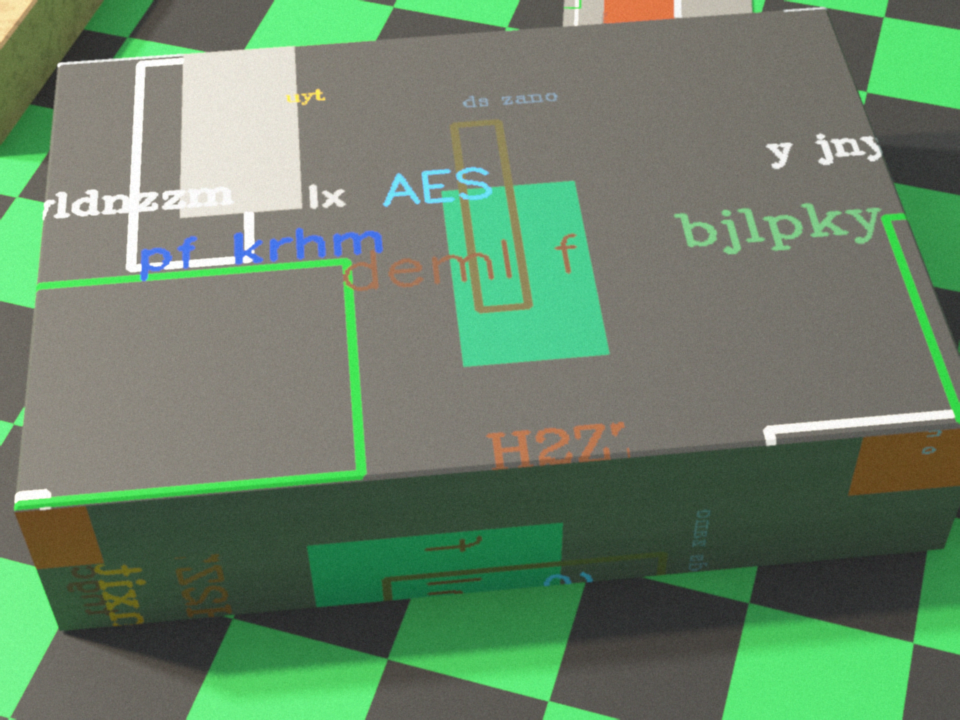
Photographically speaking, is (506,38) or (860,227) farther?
(506,38)

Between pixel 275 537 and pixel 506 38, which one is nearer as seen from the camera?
pixel 275 537

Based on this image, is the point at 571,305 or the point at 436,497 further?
the point at 571,305

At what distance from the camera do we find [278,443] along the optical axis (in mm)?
324

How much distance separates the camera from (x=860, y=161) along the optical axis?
14.73 inches

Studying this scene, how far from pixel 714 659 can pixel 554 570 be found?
37 mm

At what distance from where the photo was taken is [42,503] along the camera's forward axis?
1.033ft

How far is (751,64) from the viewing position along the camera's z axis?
39.7cm

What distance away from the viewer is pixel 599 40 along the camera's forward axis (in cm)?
40.3

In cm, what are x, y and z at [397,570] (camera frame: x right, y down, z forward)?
(-1.7, 4.3, 34.2)

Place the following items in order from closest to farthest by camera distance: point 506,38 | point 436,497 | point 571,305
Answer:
point 436,497 < point 571,305 < point 506,38

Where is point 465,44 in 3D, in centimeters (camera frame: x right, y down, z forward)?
(-0.4, -7.6, 40.3)

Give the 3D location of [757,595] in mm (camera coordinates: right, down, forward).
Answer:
(59, 50, 351)

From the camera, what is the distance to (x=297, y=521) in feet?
1.07

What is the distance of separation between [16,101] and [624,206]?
0.593 feet

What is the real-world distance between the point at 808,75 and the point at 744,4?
9.5cm

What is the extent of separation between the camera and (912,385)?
33.1 cm

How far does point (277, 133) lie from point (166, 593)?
0.11m

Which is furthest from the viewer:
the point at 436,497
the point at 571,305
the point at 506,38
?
the point at 506,38

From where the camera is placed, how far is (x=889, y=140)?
1.457 ft

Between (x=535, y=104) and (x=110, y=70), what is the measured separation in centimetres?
10.2

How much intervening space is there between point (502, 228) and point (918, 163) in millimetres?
136

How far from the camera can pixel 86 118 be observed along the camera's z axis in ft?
1.27
